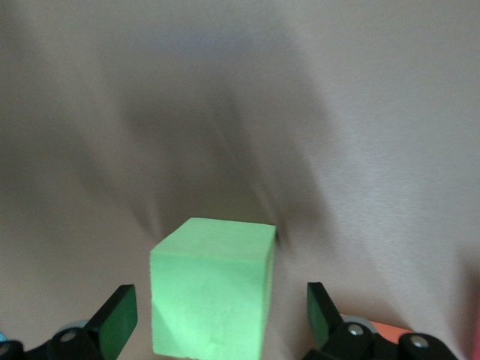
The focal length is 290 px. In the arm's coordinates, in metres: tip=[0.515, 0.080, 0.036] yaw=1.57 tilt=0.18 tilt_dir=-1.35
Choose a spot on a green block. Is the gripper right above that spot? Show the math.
Green block: pixel (211, 295)
Going straight down, the gripper lands at: (222, 286)
Offset right in the image: about 0.001 m
Offset up in the image: about 0.009 m (measured parallel to the ground, though from here the point appears below the landing spot)
Image right, in the arm's axes = (cos(yaw), sin(yaw)) = (cos(1.57), sin(1.57)) = (0.001, 1.000)
Image up, in the arm's axes = (-sin(yaw), cos(yaw)) = (-1.000, 0.001)
Move = offset right * image right + offset up * image up = 0.001 * (0.001, 1.000) + 0.009 * (-1.000, 0.001) = (-0.009, 0.001) m
New position = tip + move = (0.515, 0.080) + (-0.009, 0.001) = (0.506, 0.081) m
Distance to move = sqrt((-0.009)^2 + 0.001^2) = 0.009 m
Lined up (within 0.02 m)? 0.009 < 0.02, so yes
